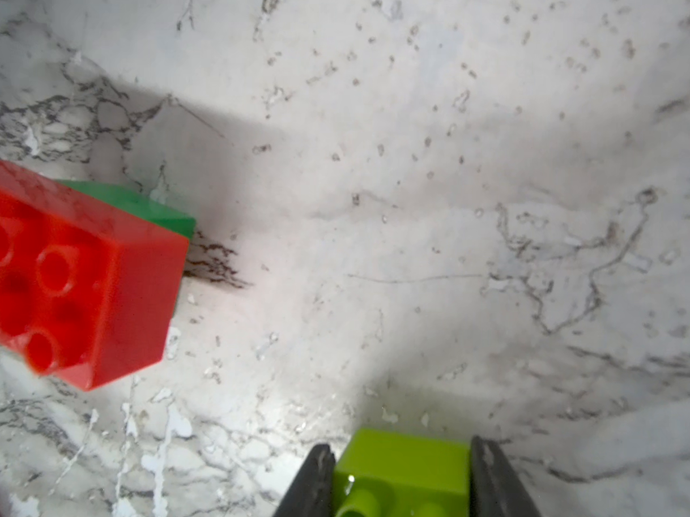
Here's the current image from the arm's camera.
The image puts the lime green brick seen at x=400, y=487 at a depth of 0.079 metres.
